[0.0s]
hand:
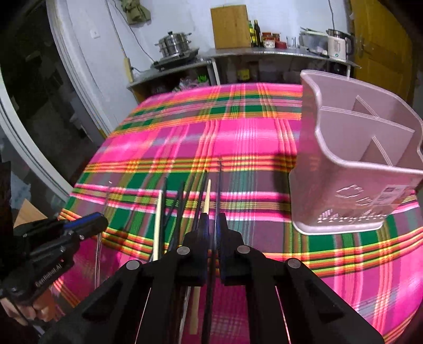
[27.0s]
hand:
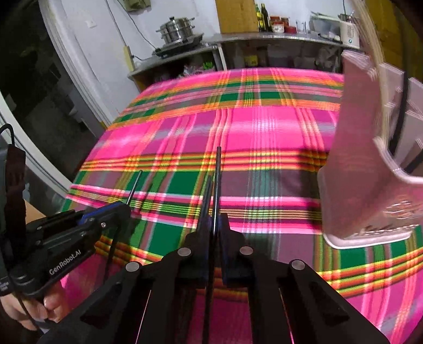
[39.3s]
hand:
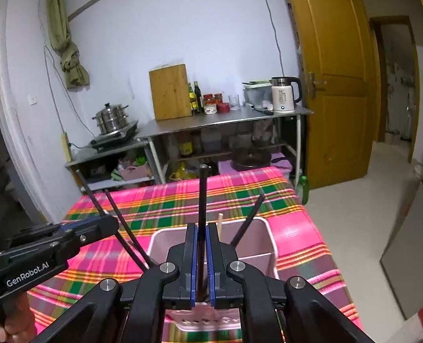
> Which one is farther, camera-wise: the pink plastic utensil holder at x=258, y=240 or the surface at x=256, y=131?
The surface at x=256, y=131.
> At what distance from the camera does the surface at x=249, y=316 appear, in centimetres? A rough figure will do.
5 centimeters.
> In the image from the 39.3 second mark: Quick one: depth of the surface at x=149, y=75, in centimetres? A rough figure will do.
140 centimeters.
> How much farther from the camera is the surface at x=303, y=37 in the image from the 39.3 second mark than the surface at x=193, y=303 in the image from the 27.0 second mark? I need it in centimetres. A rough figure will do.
87 centimeters.
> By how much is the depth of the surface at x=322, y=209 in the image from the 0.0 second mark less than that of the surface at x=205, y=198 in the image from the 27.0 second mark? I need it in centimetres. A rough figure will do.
7 centimeters.
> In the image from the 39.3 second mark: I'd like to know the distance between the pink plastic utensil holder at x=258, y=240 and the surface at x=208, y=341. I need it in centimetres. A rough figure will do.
17 centimeters.
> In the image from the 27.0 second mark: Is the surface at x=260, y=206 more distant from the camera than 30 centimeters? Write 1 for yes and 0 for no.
0
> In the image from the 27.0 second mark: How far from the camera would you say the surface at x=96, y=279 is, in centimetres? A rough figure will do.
15 centimeters.
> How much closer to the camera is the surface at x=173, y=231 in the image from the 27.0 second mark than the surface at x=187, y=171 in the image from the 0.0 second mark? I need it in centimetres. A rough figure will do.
8 centimeters.
